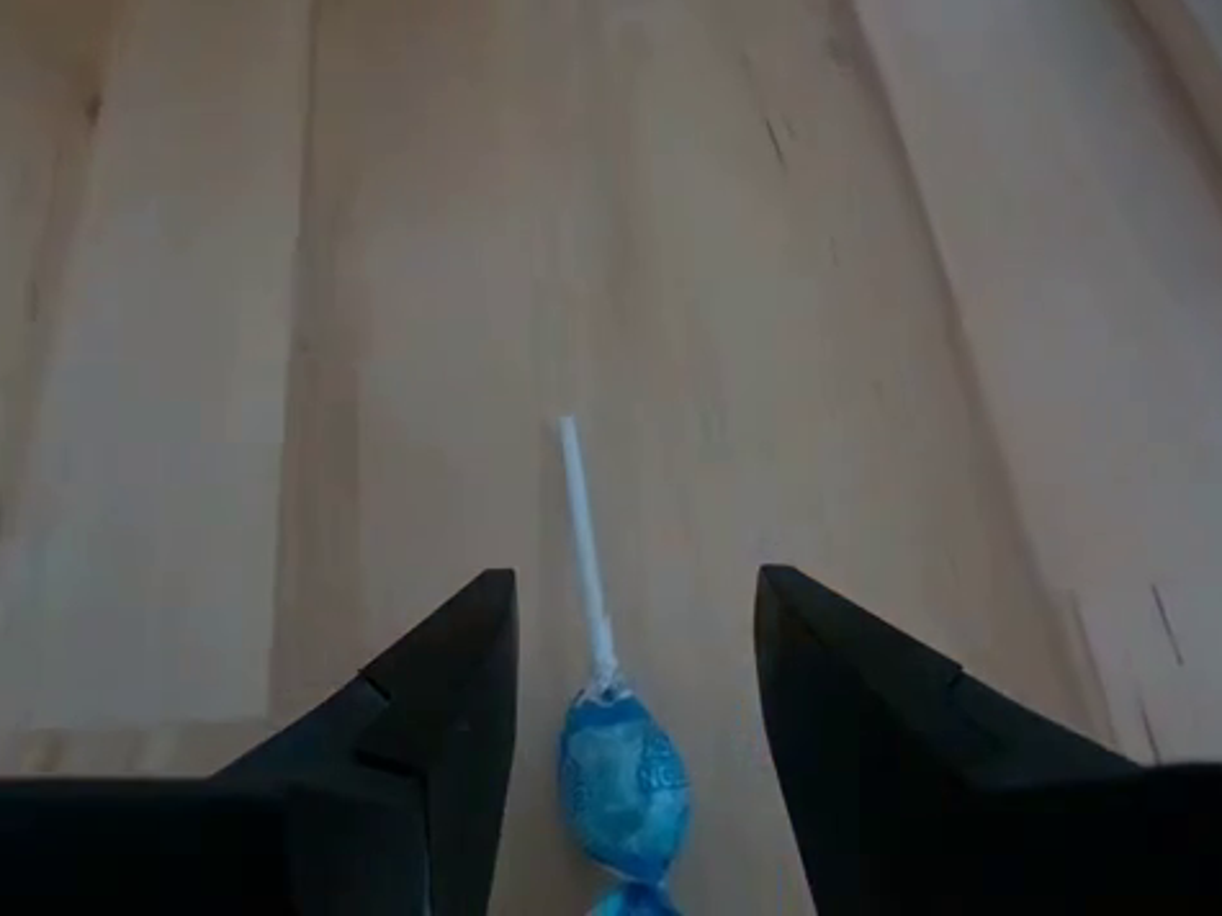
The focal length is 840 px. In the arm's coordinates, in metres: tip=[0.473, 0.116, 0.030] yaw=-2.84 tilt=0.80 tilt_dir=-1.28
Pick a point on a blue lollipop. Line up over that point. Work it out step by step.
Blue lollipop: pixel (623, 778)
Going straight down, the gripper lands at: (596, 655)
Error right in the picture ≈ 0.003 m
Error up in the picture ≈ -0.021 m
Picture right, in the arm's axes = (cos(yaw), sin(yaw)) = (cos(-2.84), sin(-2.84)) = (-0.955, -0.297)
Picture up, in the arm's axes = (-sin(yaw), cos(yaw)) = (0.297, -0.955)
Move = error right × picture right + error up × picture up = 0.003 × (-0.955, -0.297) + (-0.021) × (0.297, -0.955) = (-0.009, 0.019) m
Goal = tip + move = (0.473, 0.116) + (-0.009, 0.019) = (0.464, 0.135) m
Length of the move = √((-0.009)² + 0.019²) = 0.021 m
Lined up before the move (within 0.02 m)? 0.021 ≥ 0.02, so no
